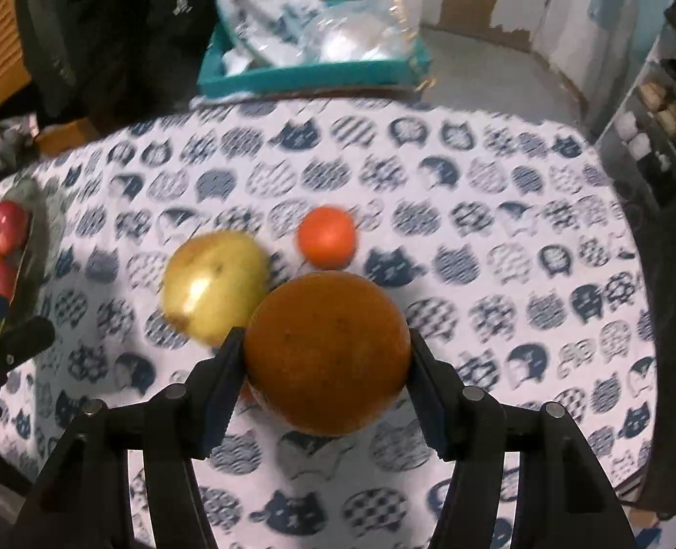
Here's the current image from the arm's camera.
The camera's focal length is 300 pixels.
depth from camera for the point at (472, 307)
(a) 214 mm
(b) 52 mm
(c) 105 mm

(a)

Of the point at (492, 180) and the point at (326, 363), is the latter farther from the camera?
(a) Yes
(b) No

(b)

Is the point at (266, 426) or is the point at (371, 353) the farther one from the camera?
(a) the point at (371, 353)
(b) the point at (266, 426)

(b)

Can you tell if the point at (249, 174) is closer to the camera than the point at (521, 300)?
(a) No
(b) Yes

(a)

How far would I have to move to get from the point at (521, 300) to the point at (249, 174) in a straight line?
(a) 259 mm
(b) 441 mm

(a)

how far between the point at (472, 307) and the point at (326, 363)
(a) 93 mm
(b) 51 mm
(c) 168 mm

(c)

